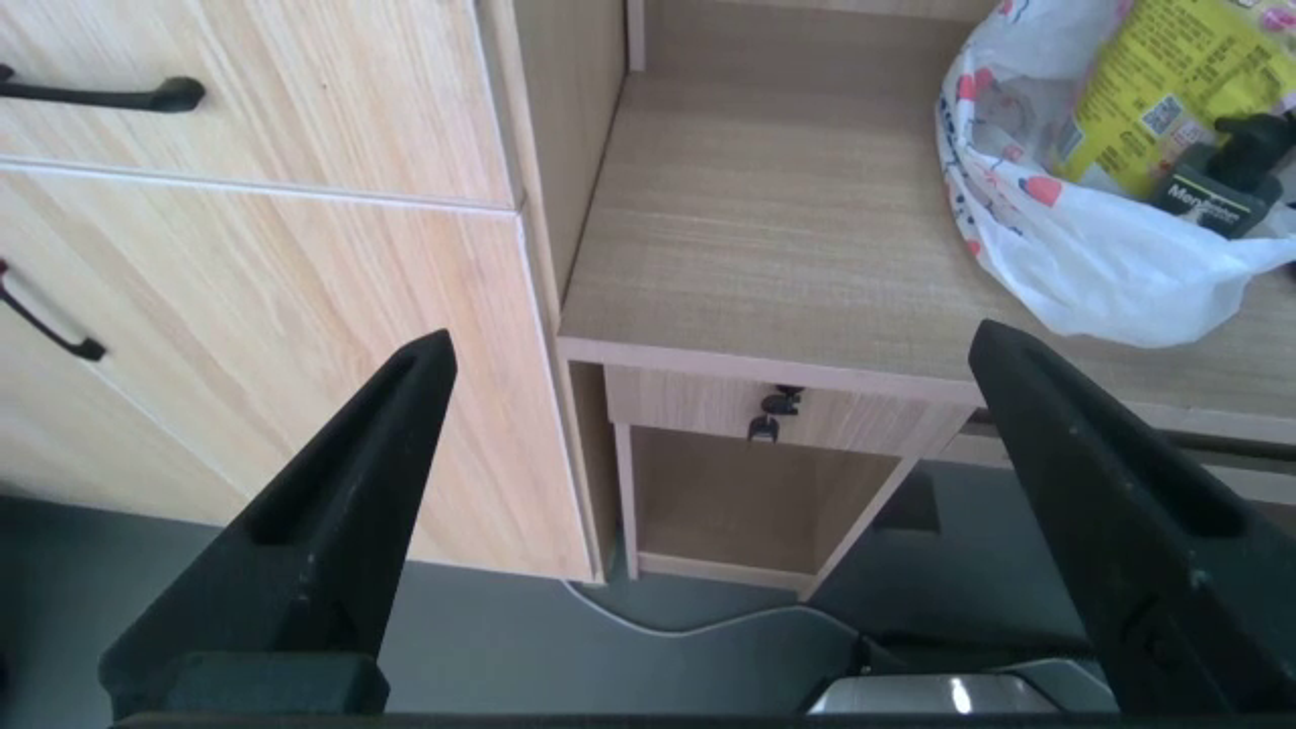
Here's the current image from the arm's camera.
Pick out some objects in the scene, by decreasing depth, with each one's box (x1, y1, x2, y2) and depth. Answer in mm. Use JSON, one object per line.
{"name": "light wooden cabinet", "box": [0, 172, 587, 575], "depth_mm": 512}
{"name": "yellow package", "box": [1053, 0, 1296, 200], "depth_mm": 482}
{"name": "white plastic bag", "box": [938, 0, 1296, 348], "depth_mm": 434}
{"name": "light wooden cabinet", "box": [0, 0, 516, 209], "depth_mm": 328}

